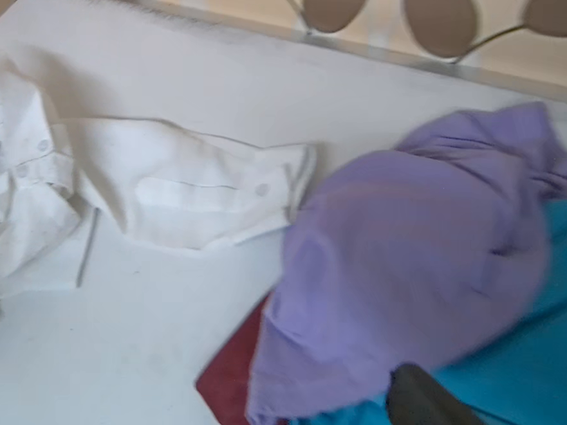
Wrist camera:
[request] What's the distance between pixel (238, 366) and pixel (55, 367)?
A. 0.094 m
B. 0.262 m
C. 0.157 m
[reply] C
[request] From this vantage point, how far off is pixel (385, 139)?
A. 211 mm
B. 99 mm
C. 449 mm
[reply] C
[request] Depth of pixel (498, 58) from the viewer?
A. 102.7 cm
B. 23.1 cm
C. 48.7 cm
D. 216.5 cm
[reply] C
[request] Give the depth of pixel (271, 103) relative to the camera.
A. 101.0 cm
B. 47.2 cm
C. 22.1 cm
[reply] B
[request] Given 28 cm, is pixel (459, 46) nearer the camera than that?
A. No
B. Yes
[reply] A
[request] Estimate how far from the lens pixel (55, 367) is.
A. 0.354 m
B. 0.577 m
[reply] A
